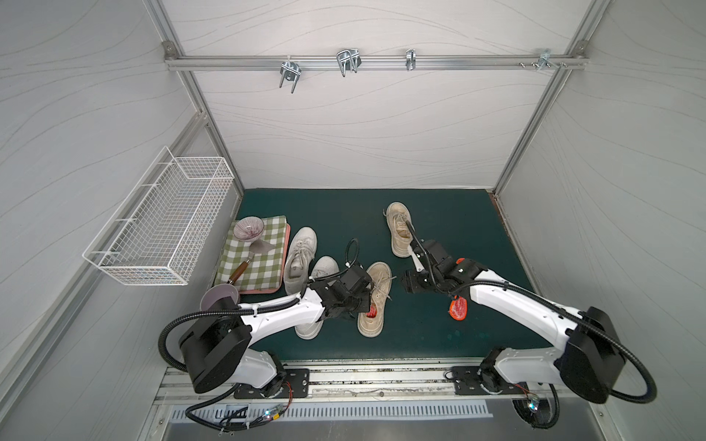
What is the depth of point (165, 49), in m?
0.776
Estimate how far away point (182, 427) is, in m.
0.695
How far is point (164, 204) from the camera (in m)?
0.736
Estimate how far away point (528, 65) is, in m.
0.805
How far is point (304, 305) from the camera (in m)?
0.553
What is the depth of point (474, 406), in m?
0.722
